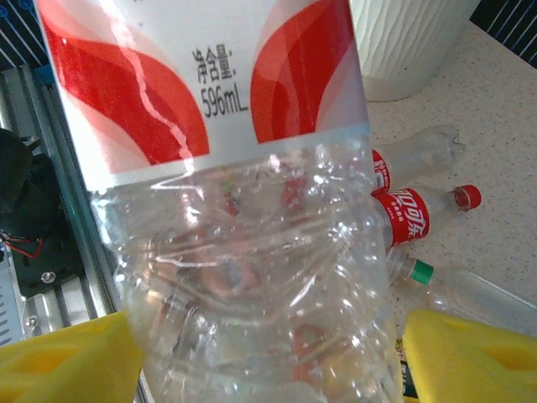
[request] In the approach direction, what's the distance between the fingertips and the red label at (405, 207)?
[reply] 25.4 cm
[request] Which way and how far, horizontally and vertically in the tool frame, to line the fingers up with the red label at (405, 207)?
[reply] right: 14.7 cm, then down: 9.0 cm
